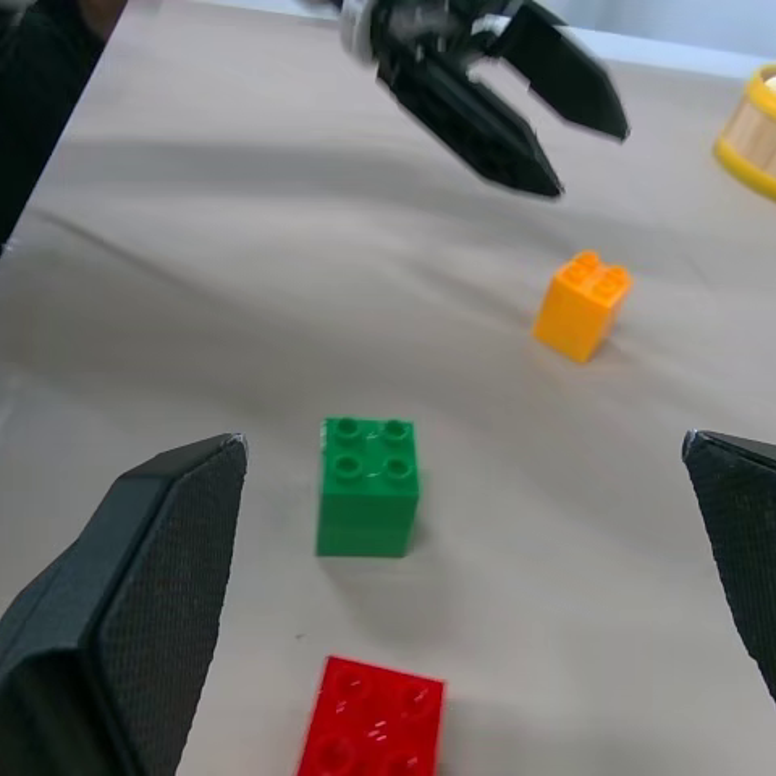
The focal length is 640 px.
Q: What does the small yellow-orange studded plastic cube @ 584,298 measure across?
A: 1.2 inches
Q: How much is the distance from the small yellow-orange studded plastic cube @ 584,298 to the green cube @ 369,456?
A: 5.4 inches
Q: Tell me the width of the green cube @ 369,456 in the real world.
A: 1.2 inches
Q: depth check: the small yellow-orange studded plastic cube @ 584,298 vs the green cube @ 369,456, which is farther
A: the small yellow-orange studded plastic cube
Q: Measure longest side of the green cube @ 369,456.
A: 1.8 inches
